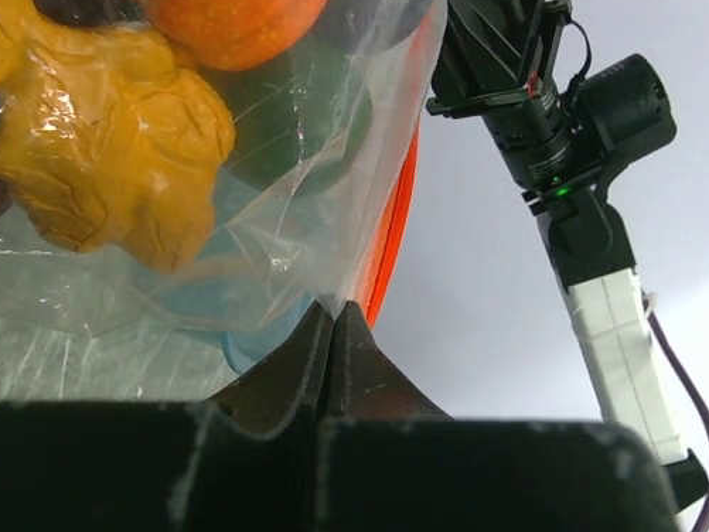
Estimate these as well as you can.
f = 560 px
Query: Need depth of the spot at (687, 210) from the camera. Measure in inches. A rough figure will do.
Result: 31 inches
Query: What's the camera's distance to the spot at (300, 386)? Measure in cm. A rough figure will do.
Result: 9 centimeters
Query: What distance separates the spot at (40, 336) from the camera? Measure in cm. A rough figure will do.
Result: 29 centimeters
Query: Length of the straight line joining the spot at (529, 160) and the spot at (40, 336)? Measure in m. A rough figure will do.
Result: 0.34 meters
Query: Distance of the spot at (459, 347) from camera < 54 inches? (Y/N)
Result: Y
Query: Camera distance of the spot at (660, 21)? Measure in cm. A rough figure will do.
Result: 80 centimeters
